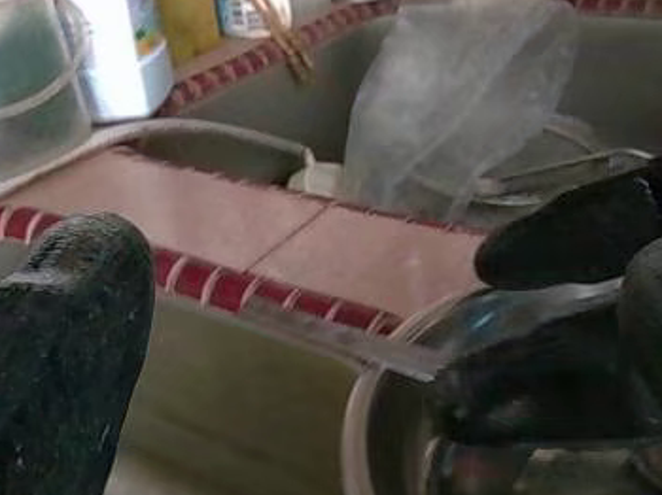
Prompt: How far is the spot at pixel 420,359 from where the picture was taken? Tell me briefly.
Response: The range from the camera to the spot at pixel 420,359 is 8.3 inches.

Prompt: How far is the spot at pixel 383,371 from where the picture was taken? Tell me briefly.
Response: The range from the camera to the spot at pixel 383,371 is 8.3 inches.

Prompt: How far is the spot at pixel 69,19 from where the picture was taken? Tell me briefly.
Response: The range from the camera to the spot at pixel 69,19 is 17.8 inches.

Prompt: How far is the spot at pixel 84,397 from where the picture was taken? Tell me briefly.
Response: The range from the camera to the spot at pixel 84,397 is 3.0 inches.

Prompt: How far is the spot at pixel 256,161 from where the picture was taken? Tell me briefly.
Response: The range from the camera to the spot at pixel 256,161 is 23.3 inches.

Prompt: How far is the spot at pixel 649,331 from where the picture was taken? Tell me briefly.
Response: The range from the camera to the spot at pixel 649,331 is 3.8 inches.

